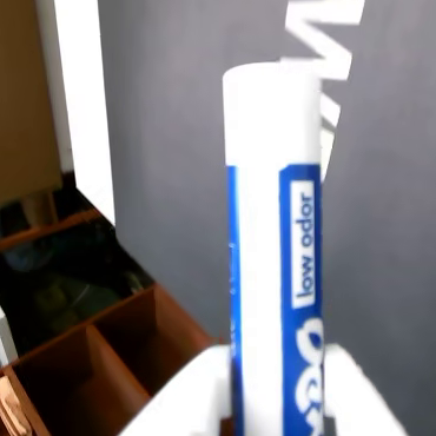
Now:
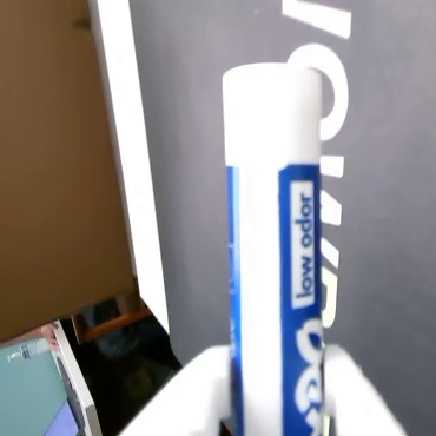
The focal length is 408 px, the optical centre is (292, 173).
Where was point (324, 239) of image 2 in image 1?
[327, 95]
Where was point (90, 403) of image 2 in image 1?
[0, 316]
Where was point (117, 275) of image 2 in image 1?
[44, 169]
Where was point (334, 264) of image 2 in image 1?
[334, 120]
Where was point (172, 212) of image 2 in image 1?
[129, 86]
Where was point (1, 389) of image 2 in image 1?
out of view
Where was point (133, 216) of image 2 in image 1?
[73, 96]
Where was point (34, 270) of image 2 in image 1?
out of view
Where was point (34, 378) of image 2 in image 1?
out of view
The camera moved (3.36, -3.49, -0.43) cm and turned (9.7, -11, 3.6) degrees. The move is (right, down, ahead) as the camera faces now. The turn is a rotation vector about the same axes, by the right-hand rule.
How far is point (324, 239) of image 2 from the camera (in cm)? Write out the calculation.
Match in image 1: (327, 95)
Lens distortion: small
With the camera's turn undone = (327, 95) rotated by (-9.7, 11, -3.6) degrees = (404, 159)
Parallax in x = 404 - 324 = 80 px
Pixels from centre = 404 - 292 = 112 px
Depth = (focal length · move right - pixels from centre · move ahead) / parallax = (408 · 3.36 - 112 · (-0.43)) / 80 = (1370.88 - (-48.16)) / 80 = 1419.04 / 80 = 17.7 cm
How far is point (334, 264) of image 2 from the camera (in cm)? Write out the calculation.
Match in image 1: (334, 120)
Lens distortion: small
With the camera's turn undone = (334, 120) rotated by (-9.7, 11, -3.6) degrees = (414, 184)
Parallax in x = 414 - 334 = 80 px
Pixels from centre = 414 - 292 = 122 px
Depth = (focal length · move right - pixels from centre · move ahead) / parallax = (408 · 3.36 - 122 · (-0.43)) / 80 = (1370.88 - (-52.46)) / 80 = 1423.34 / 80 = 17.8 cm
